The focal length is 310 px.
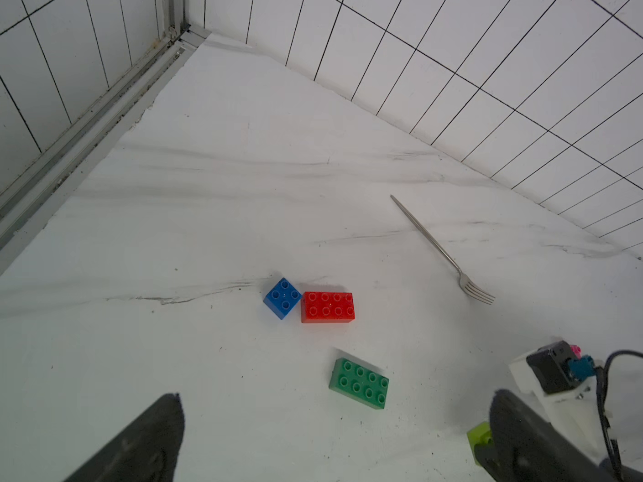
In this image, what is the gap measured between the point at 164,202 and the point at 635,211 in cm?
88.3

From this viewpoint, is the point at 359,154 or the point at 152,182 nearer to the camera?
the point at 152,182

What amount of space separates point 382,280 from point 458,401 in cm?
17.5

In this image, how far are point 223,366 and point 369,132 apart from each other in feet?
1.384

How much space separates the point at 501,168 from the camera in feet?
2.053

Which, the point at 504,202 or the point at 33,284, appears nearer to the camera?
the point at 33,284

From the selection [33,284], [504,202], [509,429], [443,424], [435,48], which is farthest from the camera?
[504,202]

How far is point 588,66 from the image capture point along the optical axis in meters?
0.446

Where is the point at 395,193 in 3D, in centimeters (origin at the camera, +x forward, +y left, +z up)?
(51.2, -12.7, 7.6)

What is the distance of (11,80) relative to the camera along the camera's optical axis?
0.307 meters

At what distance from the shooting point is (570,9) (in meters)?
0.400

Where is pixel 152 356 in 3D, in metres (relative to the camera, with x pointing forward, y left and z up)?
(0.303, 0.162, -0.103)

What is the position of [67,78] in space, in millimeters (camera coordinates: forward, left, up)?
(372, 305, 184)

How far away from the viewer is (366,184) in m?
0.493

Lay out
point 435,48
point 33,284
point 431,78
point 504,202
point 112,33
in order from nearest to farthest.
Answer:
point 33,284 → point 112,33 → point 435,48 → point 431,78 → point 504,202

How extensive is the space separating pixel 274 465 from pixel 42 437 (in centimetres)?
19.3

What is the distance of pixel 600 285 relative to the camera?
0.631 metres

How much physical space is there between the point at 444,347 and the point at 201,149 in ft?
1.368

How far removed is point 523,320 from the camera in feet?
1.658

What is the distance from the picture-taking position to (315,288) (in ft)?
1.282

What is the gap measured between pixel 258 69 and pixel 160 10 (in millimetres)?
178

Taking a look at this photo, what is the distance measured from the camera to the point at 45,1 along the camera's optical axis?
1.007 feet

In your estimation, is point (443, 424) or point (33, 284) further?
point (443, 424)
